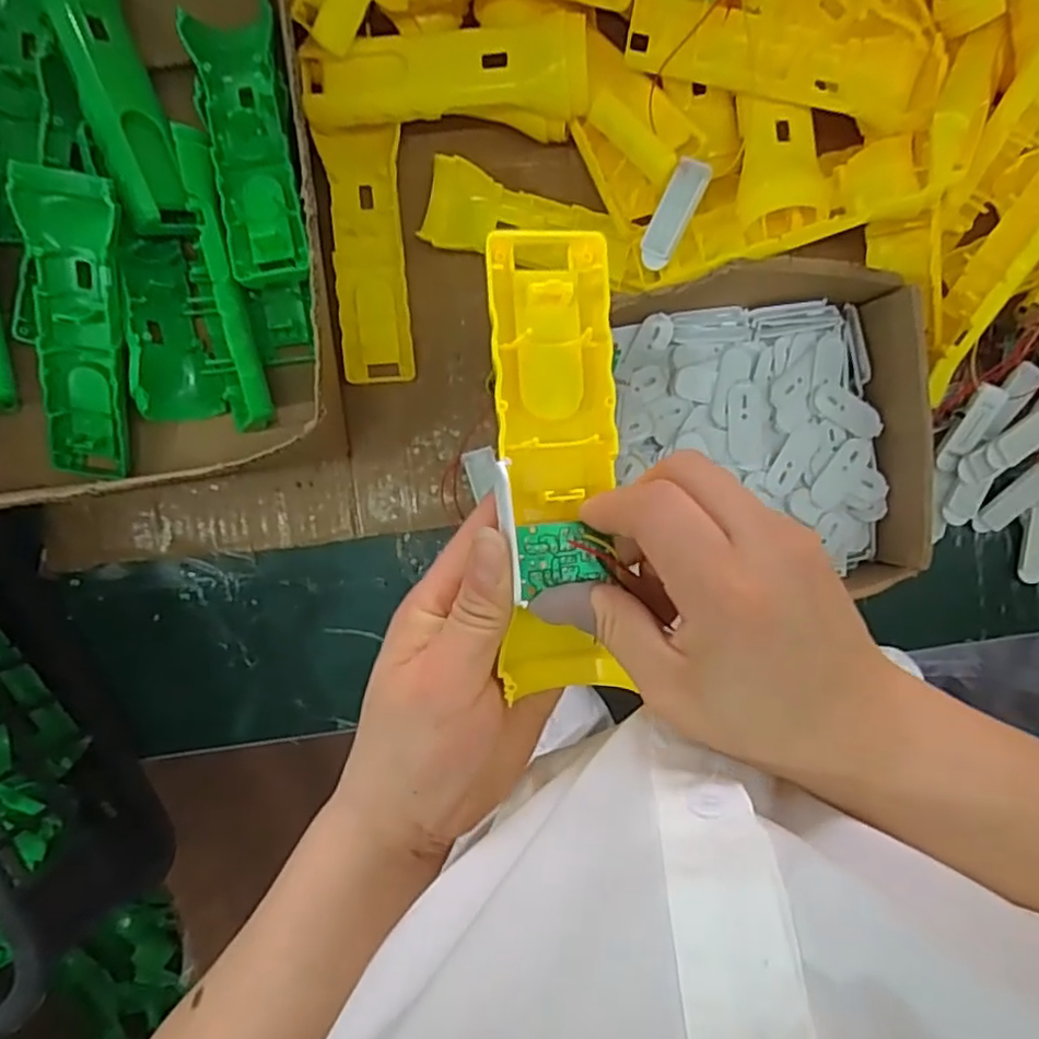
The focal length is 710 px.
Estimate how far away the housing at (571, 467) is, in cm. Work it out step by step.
Edges: (535, 230), (565, 689)
Physical size ≈ 16.6 cm
Size in the image = √((565 − 535)² + (689 − 230)²) = 460 px
Distance from the camera = focal length × physical size ÷ size in the image = 710 × 16.6 ÷ 460 = 25.6 cm
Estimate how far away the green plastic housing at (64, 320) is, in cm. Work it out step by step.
Edges: (60, 168), (76, 475)
Physical size ≈ 17.8 cm
Size in the image = √((76 − 60)² + (475 − 168)²) = 307 px
Distance from the camera = focal length × physical size ÷ size in the image = 710 × 17.8 ÷ 307 = 41.2 cm
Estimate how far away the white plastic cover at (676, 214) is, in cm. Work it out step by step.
Edges: (699, 160), (645, 268)
Physical size ≈ 6.8 cm
Size in the image = √((699 − 645)² + (268 − 160)²) = 121 px
Distance from the camera = focal length × physical size ÷ size in the image = 710 × 6.8 ÷ 121 = 39.9 cm
